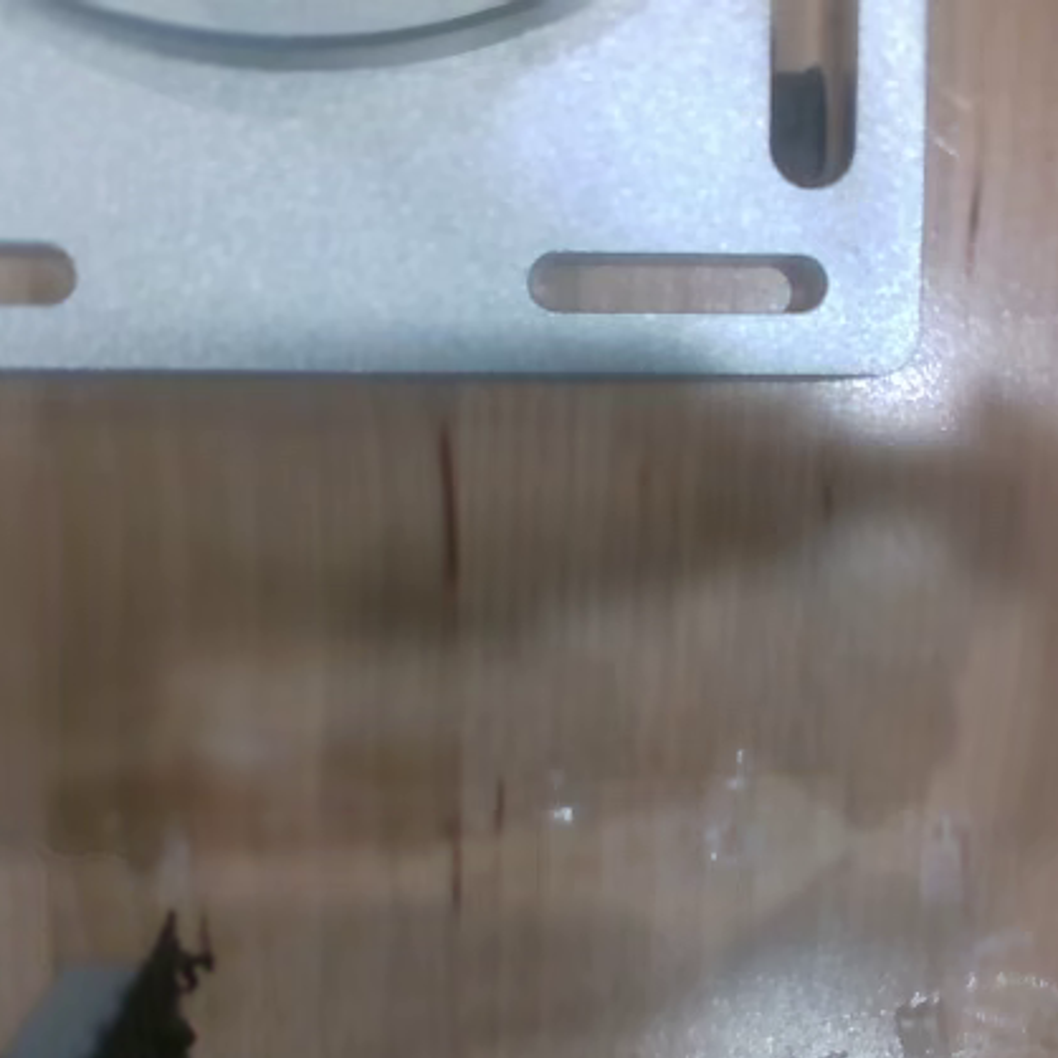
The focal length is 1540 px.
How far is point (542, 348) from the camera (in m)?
0.163
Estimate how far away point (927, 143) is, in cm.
16.8
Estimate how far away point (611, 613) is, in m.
0.172
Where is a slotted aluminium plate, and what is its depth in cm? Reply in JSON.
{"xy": [360, 203], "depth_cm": 15.9}
